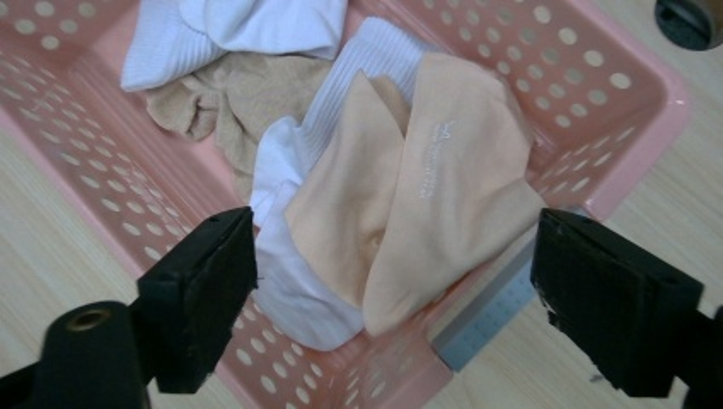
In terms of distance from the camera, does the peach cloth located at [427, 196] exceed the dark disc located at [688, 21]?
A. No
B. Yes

A

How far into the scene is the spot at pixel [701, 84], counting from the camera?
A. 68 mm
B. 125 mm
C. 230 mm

C

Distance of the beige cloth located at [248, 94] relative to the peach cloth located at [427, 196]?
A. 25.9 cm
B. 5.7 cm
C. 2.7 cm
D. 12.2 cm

D

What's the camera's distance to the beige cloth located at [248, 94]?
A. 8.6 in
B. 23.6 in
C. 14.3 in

A

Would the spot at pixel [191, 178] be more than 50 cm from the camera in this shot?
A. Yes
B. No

B

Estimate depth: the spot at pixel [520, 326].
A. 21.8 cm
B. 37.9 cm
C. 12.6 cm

A

